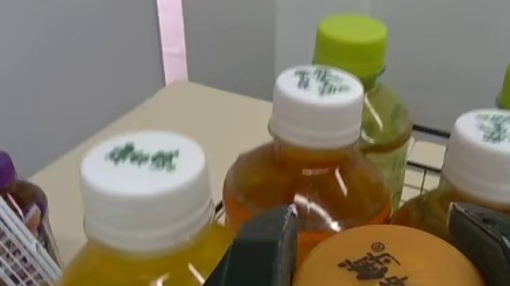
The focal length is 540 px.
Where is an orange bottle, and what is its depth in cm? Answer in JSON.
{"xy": [312, 169], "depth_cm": 18.0}
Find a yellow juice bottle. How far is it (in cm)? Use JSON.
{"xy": [154, 237], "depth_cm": 12.3}
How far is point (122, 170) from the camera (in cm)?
12.3
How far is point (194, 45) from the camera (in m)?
0.948
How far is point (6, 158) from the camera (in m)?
0.373
